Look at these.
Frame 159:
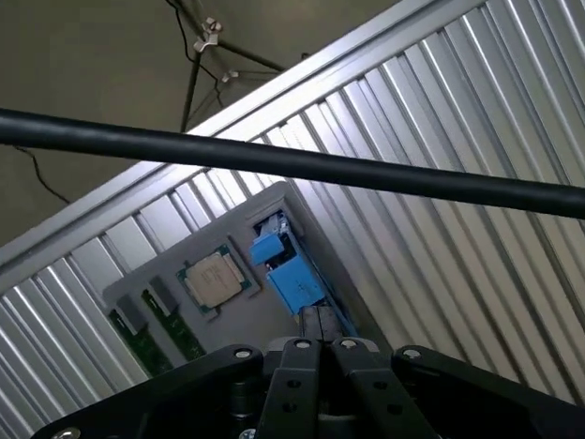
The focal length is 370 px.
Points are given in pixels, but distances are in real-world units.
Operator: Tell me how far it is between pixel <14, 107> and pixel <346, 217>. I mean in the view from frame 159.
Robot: 128 cm
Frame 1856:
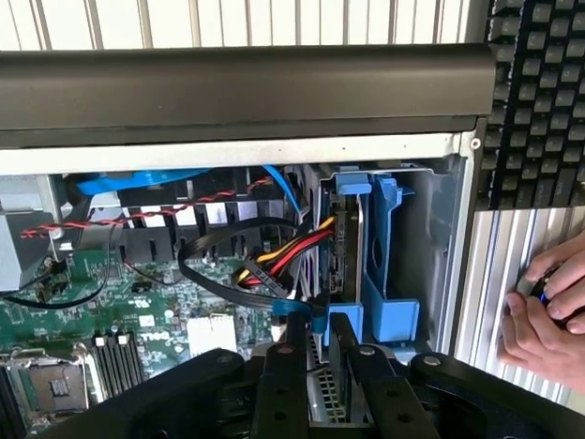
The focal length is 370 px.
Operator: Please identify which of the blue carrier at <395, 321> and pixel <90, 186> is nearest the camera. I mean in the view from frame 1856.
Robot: Pixel <90, 186>
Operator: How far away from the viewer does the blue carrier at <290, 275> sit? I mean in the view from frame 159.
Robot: 19 cm
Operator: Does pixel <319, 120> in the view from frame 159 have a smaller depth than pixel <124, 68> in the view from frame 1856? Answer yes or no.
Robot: No
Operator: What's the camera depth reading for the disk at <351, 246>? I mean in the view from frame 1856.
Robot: 20 cm
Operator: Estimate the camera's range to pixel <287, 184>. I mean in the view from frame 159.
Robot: 34 cm
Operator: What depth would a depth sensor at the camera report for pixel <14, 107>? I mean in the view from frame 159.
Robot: 115 cm
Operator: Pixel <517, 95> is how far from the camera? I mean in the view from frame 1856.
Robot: 30 cm
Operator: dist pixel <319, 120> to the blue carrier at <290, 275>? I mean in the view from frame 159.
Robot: 19 cm
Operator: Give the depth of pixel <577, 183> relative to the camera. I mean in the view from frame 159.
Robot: 35 cm
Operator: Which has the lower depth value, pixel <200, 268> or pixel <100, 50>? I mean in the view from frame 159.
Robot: Pixel <200, 268>
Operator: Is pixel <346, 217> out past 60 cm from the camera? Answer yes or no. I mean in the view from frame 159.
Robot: No
